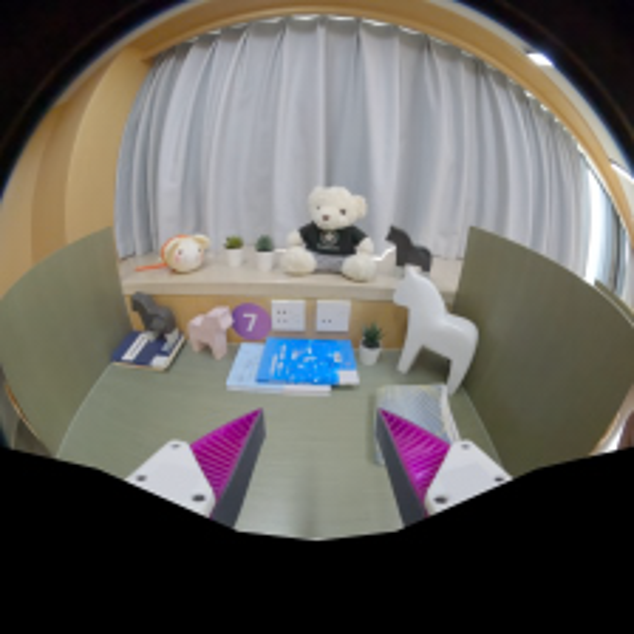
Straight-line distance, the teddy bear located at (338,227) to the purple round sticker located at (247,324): 36 centimeters.
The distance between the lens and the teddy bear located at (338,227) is 62 centimeters.
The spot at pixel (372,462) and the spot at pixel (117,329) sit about 82 centimeters from each other.
